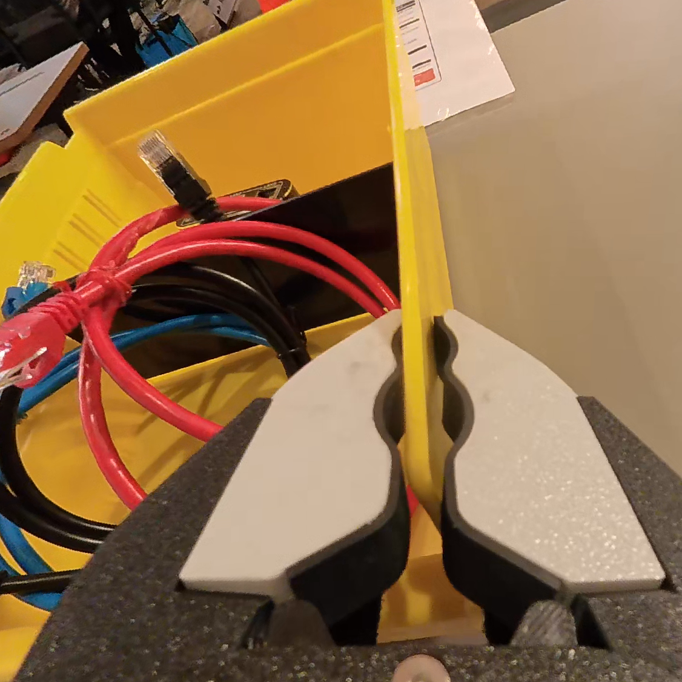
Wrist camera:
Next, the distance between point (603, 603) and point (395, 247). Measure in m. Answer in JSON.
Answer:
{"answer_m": 0.180}
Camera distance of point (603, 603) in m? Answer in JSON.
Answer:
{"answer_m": 0.055}
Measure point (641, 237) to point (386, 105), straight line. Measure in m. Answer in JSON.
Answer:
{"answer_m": 0.175}
